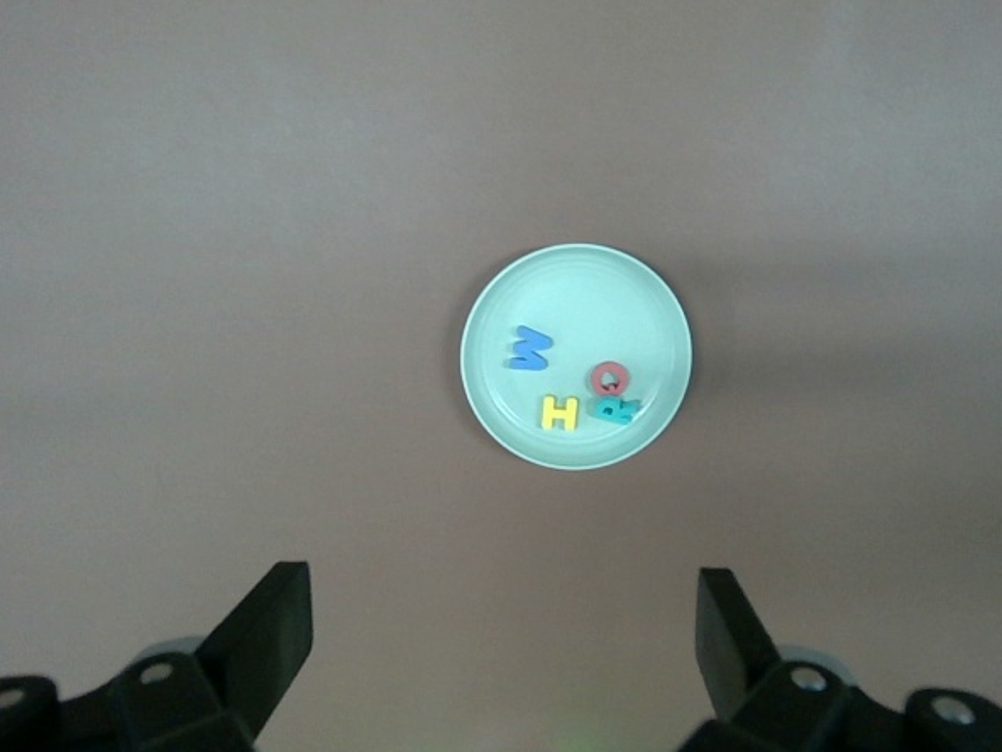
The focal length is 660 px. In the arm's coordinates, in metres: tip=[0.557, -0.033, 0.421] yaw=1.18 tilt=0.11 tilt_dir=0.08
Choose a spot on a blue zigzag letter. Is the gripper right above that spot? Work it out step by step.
Blue zigzag letter: at (528, 361)
Spot straight below the gripper: (511, 336)
Gap right in the image ~ 0.015 m
Gap up in the image ~ -0.023 m
Image right, in the arm's axes = (cos(yaw), sin(yaw)) = (cos(1.18), sin(1.18)) = (0.381, 0.925)
Image up, in the arm's axes = (-sin(yaw), cos(yaw)) = (-0.925, 0.381)
Move = gap right * image right + gap up * image up = 0.015 * (0.381, 0.925) + (-0.023) * (-0.925, 0.381) = (0.027, 0.005) m
Target = tip + move = (0.557, -0.033) + (0.027, 0.005) = (0.584, -0.028) m
Length of the move = sqrt(0.027**2 + 0.005**2) = 0.027 m
Lined up (within 0.02 m)? 0.027 >= 0.02, so no
